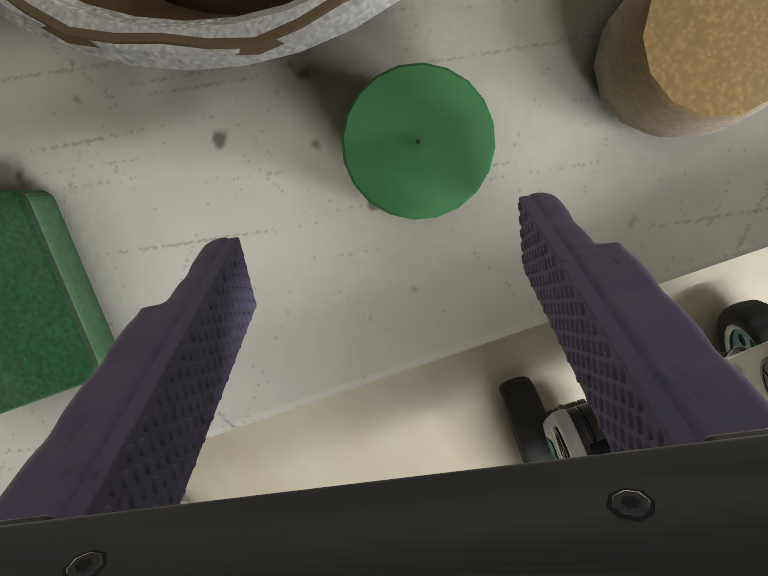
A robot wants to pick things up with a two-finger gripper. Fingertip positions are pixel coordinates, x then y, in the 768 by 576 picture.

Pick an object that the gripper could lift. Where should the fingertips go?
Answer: [[321, 136], [511, 157]]

